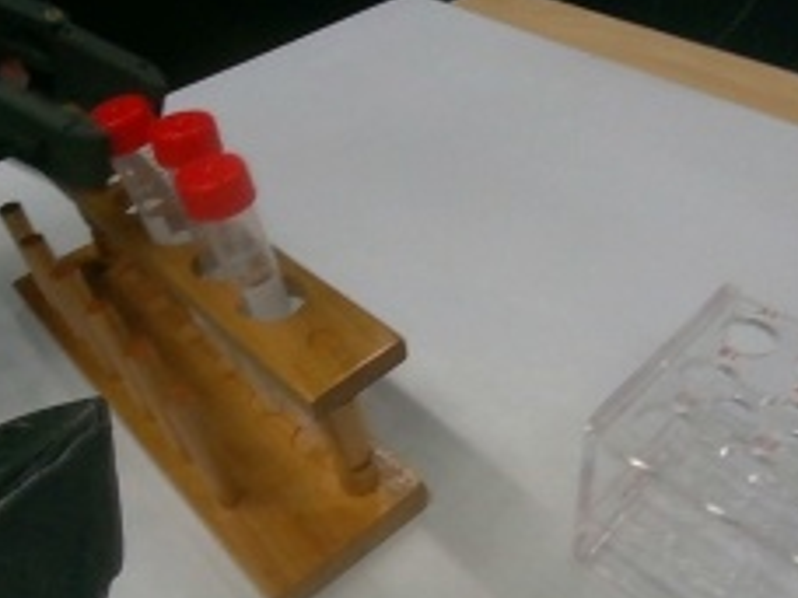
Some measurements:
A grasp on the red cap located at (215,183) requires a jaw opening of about 1.9 centimeters.
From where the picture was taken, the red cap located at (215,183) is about 20.6 centimeters away.
